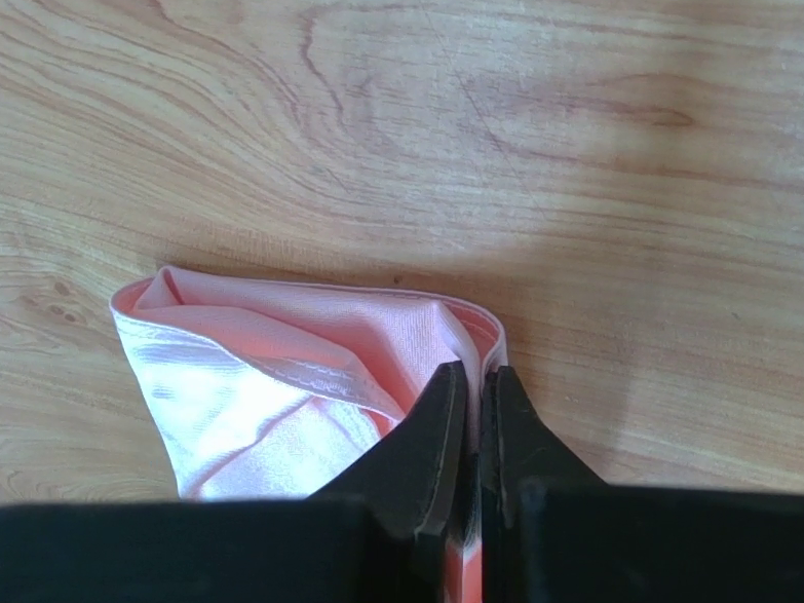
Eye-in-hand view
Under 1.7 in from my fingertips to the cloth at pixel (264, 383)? No
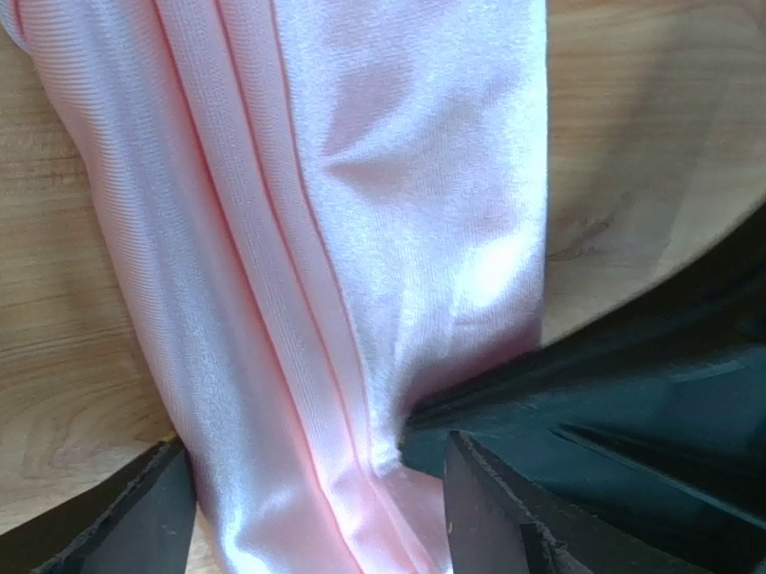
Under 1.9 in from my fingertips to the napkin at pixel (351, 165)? No
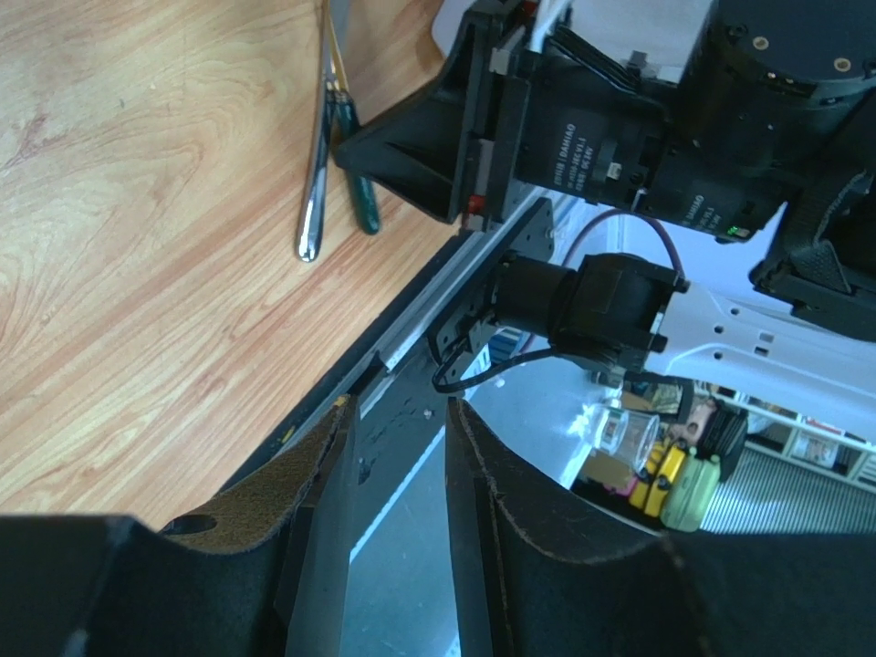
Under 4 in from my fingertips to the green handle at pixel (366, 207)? No
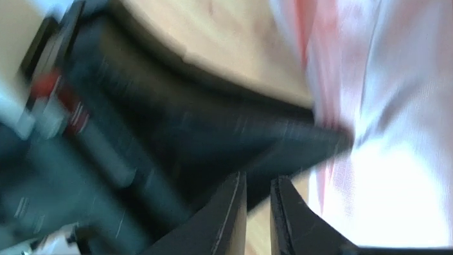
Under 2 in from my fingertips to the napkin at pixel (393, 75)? No
